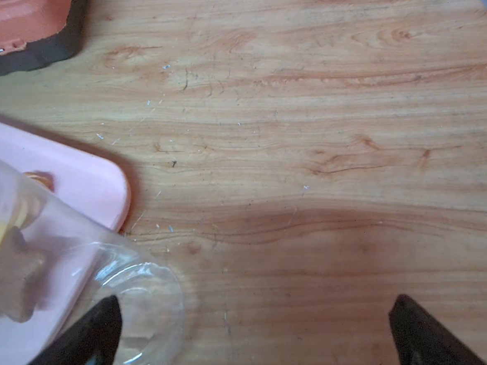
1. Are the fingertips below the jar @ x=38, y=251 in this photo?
yes
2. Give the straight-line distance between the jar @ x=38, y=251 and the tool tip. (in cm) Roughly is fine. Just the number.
15
